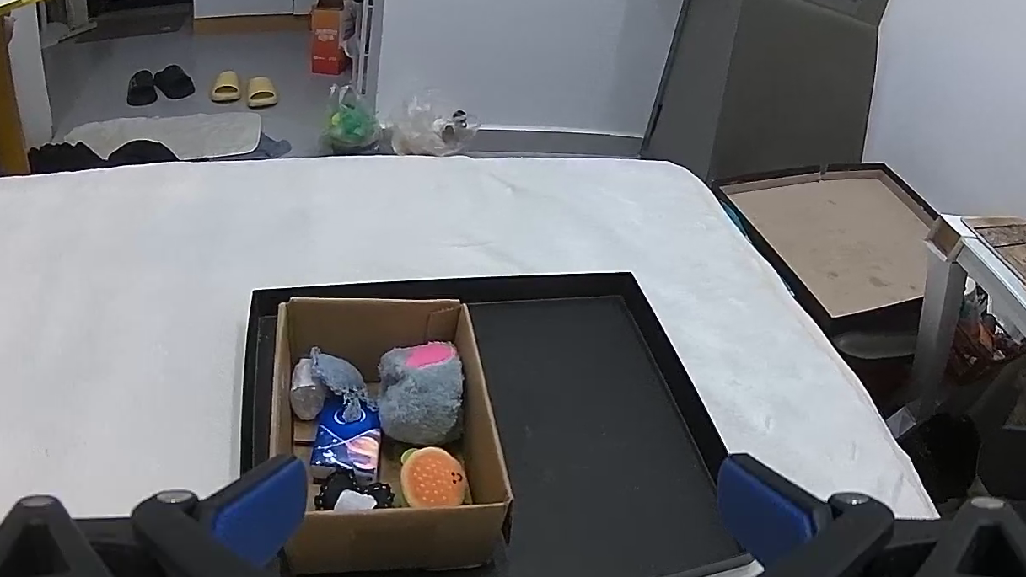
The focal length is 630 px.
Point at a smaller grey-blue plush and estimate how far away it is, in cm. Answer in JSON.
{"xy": [420, 400], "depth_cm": 48.0}
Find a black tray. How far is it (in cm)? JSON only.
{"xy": [612, 446], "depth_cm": 57.6}
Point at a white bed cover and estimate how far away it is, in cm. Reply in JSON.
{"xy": [50, 335], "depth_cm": 55.3}
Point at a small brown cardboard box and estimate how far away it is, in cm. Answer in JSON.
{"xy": [354, 331], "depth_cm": 54.3}
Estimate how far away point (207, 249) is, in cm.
70.6
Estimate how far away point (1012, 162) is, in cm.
84.2
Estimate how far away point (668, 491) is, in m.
0.545
